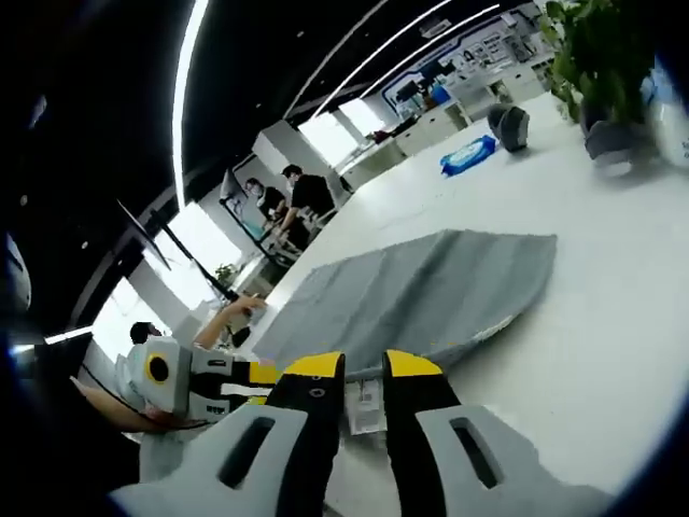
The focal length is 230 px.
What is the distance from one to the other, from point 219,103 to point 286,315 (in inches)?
135.72

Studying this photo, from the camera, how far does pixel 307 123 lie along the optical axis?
5238 millimetres

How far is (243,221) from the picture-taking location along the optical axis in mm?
1992

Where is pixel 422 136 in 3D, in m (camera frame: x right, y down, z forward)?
(0.799, -1.408, 2.469)

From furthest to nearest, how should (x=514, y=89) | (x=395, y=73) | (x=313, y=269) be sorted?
(x=395, y=73)
(x=514, y=89)
(x=313, y=269)

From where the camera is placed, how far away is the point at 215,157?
3.614 m

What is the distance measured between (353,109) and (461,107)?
4484mm

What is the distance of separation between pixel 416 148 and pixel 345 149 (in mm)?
3453

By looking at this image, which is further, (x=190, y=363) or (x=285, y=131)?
(x=285, y=131)

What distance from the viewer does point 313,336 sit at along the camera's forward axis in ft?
1.397

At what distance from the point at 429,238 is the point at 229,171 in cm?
197.2

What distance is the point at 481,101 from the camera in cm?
188.0

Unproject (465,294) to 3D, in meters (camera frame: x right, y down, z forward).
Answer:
(0.135, 0.055, 0.258)

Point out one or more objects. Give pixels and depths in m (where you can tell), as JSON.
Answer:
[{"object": "towel", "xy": [431, 291], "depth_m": 0.307}, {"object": "label", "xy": [366, 396]}]

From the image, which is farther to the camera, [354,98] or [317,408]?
[354,98]

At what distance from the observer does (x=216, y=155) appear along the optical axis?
3581 millimetres

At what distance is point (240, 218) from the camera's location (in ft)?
6.519

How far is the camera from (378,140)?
363.9 cm
